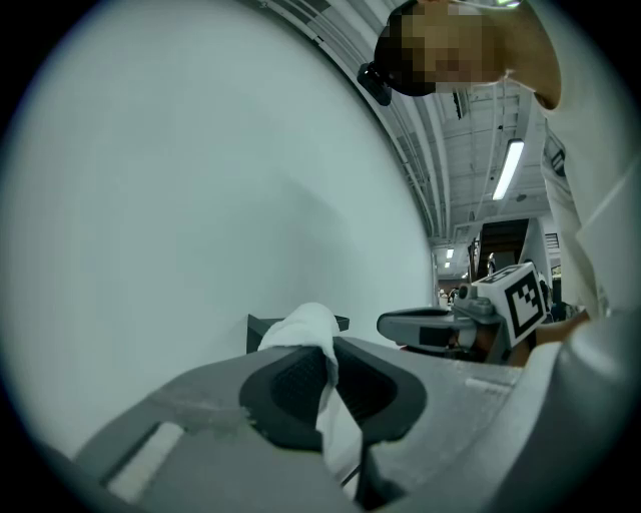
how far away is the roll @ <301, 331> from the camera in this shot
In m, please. 0.073 m
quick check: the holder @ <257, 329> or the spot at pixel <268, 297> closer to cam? The holder @ <257, 329>
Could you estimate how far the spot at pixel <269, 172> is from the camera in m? 0.283 m
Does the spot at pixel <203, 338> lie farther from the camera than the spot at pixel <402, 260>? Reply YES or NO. NO
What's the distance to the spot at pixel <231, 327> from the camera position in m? 0.210 m
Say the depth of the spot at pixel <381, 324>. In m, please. 0.155 m
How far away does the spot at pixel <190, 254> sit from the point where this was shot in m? 0.178 m
